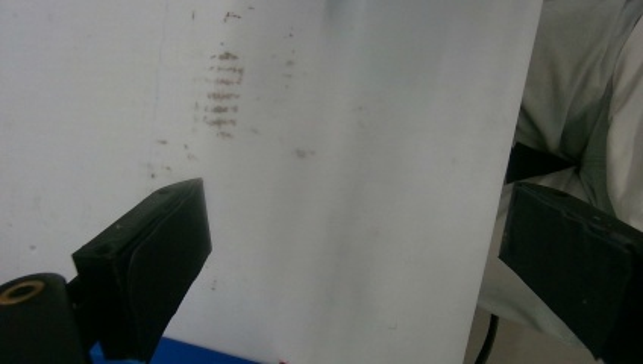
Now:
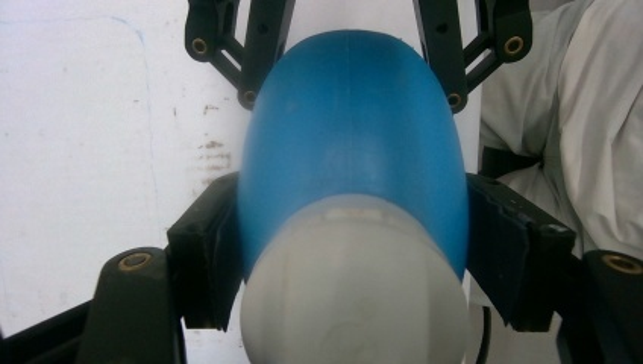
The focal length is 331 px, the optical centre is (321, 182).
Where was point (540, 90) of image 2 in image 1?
[592, 77]
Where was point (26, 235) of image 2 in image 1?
[12, 127]
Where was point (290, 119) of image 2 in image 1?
moved
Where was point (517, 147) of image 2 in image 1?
[555, 143]
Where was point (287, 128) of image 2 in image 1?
moved
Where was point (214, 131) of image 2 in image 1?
[231, 41]
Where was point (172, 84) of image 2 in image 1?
out of view
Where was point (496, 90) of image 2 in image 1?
[542, 70]
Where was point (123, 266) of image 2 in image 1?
on the gripper
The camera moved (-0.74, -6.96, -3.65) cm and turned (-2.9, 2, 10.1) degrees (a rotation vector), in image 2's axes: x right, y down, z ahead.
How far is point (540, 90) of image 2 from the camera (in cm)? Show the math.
In image 1: (592, 77)
Lens distortion: small
Without the rotation = (592, 77) rotated by (2.9, -2, -10.1) degrees = (555, 16)
Shift in y = 16 − 90 = -74 px
Pixels from centre = 16 − 182 = -166 px
Depth = (focal length × move down − pixels from centre × move ahead) ÷ shift = (331 × (-6.96) − (-166) × (-3.65)) ÷ (-74) = (-2303.76 − 605.9) ÷ (-74) = -2909.66 ÷ (-74) = 39.3 cm
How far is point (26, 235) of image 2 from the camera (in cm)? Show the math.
In image 1: (12, 127)
Lens distortion: small
Without the rotation = (12, 127) rotated by (2.9, -2, -10.1) degrees = (-19, 166)
Shift in y = 166 − 235 = -69 px
Pixels from centre = 166 − 182 = -16 px
Depth = (focal length × move down − pixels from centre × move ahead) ÷ shift = (331 × (-6.96) − (-16) × (-3.65)) ÷ (-69) = (-2303.76 − 58.4) ÷ (-69) = -2362.16 ÷ (-69) = 34.2 cm
